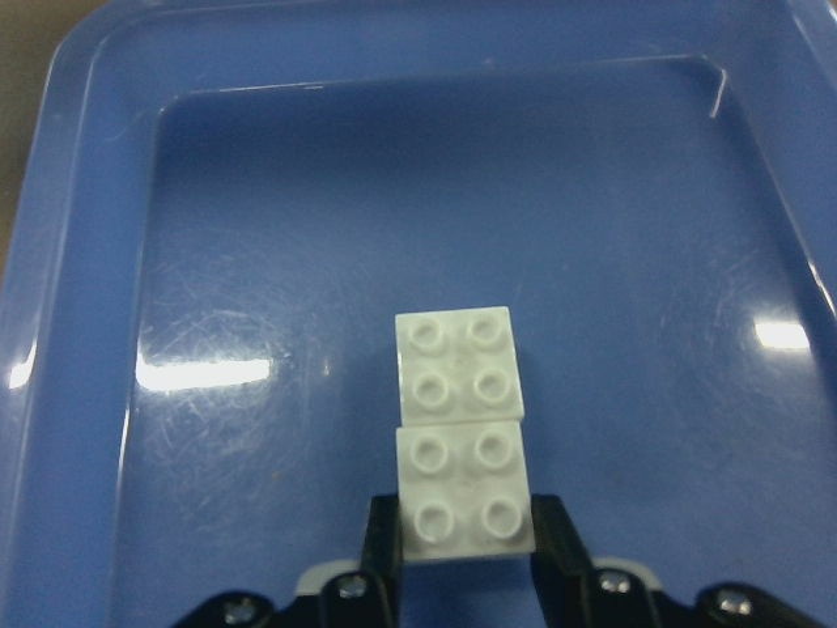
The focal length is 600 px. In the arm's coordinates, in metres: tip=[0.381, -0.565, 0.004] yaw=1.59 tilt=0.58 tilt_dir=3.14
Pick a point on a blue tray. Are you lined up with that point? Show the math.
Blue tray: at (79, 261)
Going straight down, the gripper lands at: (467, 537)
Error right in the image ≈ -0.111 m
Error up in the image ≈ 0.074 m
Image right, in the arm's axes = (cos(yaw), sin(yaw)) = (cos(1.59), sin(1.59)) = (-0.019, 1.000)
Image up, in the arm's axes = (-sin(yaw), cos(yaw)) = (-1.000, -0.019)
Move = error right × image right + error up × image up = -0.111 × (-0.019, 1.000) + 0.074 × (-1.000, -0.019) = (-0.072, -0.112) m
New position = tip + move = (0.381, -0.565) + (-0.072, -0.112) = (0.309, -0.677) m
Length of the move = √((-0.072)² + (-0.112)²) = 0.133 m
Lined up (within 0.02 m)? 0.133 ≥ 0.02, so no
